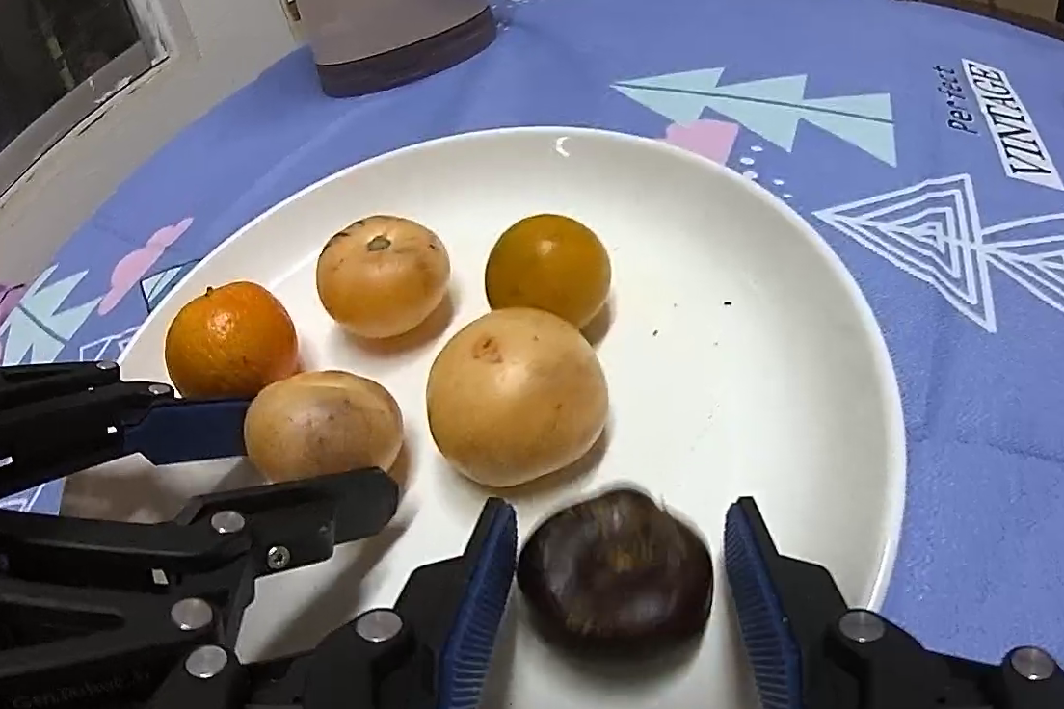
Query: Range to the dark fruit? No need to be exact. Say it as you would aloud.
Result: One hundred thirteen millimetres
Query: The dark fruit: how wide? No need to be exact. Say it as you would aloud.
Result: Thirty-eight millimetres
